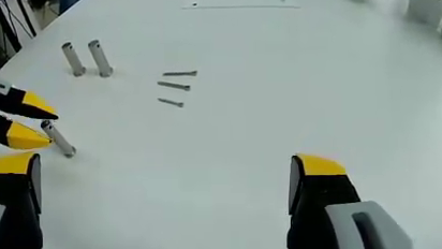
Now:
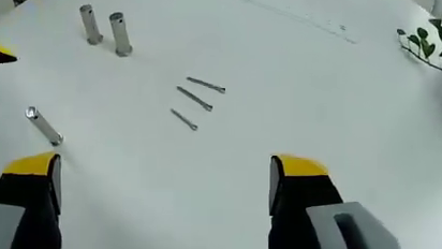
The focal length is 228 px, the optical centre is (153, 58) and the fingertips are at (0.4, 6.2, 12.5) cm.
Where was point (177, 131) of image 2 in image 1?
[166, 112]
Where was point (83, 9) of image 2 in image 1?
[64, 46]
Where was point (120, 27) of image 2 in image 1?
[99, 52]
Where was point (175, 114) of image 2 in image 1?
[161, 101]
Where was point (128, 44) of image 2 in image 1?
[108, 66]
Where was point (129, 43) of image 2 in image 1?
[109, 65]
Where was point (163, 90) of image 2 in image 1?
[147, 89]
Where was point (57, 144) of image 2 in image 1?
[71, 155]
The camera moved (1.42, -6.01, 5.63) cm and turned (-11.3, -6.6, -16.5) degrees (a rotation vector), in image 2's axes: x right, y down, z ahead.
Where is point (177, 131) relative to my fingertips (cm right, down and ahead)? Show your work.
Match in image 1: (166, 112)
Lens distortion: small
Without the rotation = (166, 112) rotated by (11.3, 6.6, 16.5) degrees = (182, 72)
Disparity in y = 72 − 131 = -59 px
Pixels from centre = 72 − 58 = 14 px
Depth = (focal length × move down − pixels from centre × move ahead) ÷ disparity = (228 × (-6.01) − 14 × 5.63) ÷ (-59) = (-1370.28 − 78.82) ÷ (-59) = -1449.1 ÷ (-59) = 24.6 cm
Right of the camera ≈ 2.6 cm
Down from the camera ≈ 8.2 cm
Offset = (right, down, depth) − fingertips = (2.6, 8.2, 24.6) − (0.4, 6.2, 12.5) = (2.2, 2.0, 12.1) cm
Between the fingers? no
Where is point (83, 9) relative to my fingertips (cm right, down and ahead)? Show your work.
Match in image 1: (64, 46)
Lens distortion: small
Without the rotation = (64, 46) rotated by (11.3, 6.6, 16.5) degrees = (103, -20)
Disparity in y = -20 − 9 = -29 px
Pixels from centre = -20 − 58 = -78 px
Depth = (focal length × move down − pixels from centre × move ahead) ÷ disparity = (228 × (-6.01) − (-78) × 5.63) ÷ (-29) = (-1370.28 − (-439.14)) ÷ (-29) = -931.14 ÷ (-29) = 32.1 cm
Right of the camera ≈ -10.4 cm
Down from the camera ≈ -7.3 cm
Offset = (right, down, depth) − fingertips = (-10.4, -7.3, 32.1) − (0.4, 6.2, 12.5) = (-10.8, -13.5, 19.6) cm
Between the fingers? no
